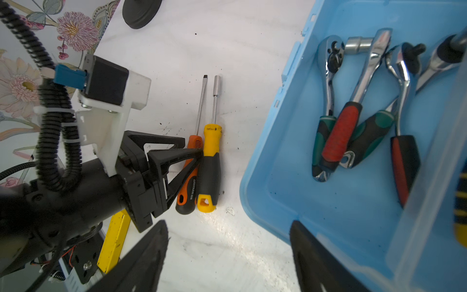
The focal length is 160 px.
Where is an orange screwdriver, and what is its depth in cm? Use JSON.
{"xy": [185, 206], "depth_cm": 21.4}
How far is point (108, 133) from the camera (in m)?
0.147
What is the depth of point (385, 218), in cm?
15.4
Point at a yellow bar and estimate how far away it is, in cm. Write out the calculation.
Pixel: (120, 220)
Endpoints: (105, 238), (123, 244)
Size in pixels = √((123 - 105)² + (244 - 238)²) = 19 px
Actual size ≈ 3.2 cm
Depth = focal length · actual size / size in pixels = 160 · 3.2 / 19 = 26.9 cm
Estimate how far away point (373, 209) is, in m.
0.159
